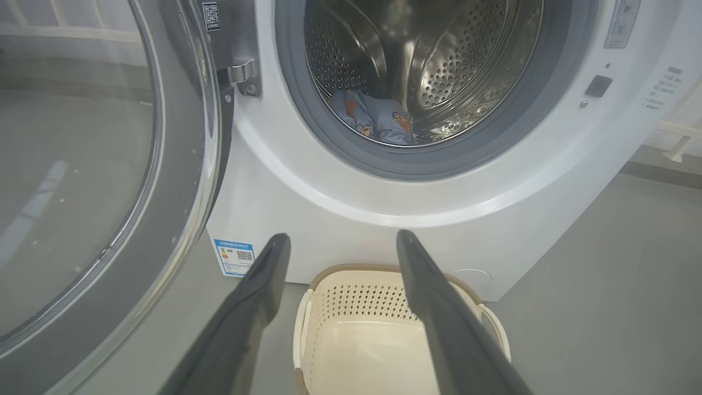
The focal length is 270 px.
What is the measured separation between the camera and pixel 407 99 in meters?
0.601

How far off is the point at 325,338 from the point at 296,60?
0.423 meters

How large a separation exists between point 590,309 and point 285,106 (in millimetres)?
728

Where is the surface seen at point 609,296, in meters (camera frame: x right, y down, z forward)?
(0.589, 0.243, 0.584)

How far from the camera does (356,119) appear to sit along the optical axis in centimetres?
44.8

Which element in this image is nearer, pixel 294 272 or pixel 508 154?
pixel 508 154

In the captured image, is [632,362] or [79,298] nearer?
[79,298]

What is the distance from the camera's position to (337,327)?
471 mm

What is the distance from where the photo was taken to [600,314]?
54.4cm

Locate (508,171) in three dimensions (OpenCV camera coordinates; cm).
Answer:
(20.6, -2.4, 34.8)

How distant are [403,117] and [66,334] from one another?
46.6 centimetres

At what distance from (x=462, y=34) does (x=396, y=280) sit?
0.475m

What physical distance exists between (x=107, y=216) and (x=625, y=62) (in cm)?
47.6

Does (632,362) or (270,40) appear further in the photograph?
(632,362)

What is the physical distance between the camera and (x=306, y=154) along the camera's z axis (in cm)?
34.2

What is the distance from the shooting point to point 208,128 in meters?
0.152

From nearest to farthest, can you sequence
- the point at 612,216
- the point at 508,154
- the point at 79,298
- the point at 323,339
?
the point at 79,298
the point at 508,154
the point at 323,339
the point at 612,216

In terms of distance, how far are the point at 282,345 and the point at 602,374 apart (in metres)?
0.566

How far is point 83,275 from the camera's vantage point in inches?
6.41

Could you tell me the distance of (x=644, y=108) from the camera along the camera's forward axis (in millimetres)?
271

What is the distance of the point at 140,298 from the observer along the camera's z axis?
0.471ft

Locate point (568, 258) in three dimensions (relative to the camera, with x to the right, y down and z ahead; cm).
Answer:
(55.0, 17.2, 66.1)

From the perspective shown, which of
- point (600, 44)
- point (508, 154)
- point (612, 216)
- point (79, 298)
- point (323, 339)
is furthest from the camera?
point (612, 216)
